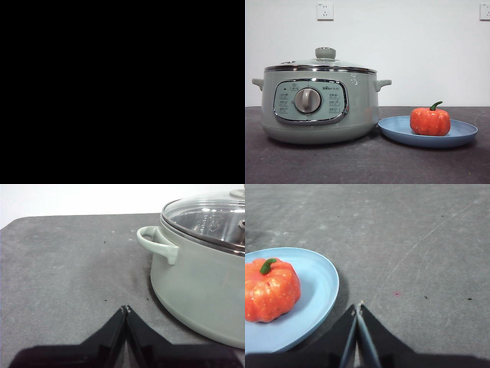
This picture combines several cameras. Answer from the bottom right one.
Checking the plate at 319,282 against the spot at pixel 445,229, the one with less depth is the plate at 319,282.
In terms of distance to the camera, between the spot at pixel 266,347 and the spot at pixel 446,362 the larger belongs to the spot at pixel 266,347.
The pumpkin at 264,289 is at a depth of 233 mm.
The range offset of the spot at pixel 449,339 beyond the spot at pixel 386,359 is 178 mm.
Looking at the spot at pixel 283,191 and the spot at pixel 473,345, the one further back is the spot at pixel 283,191.
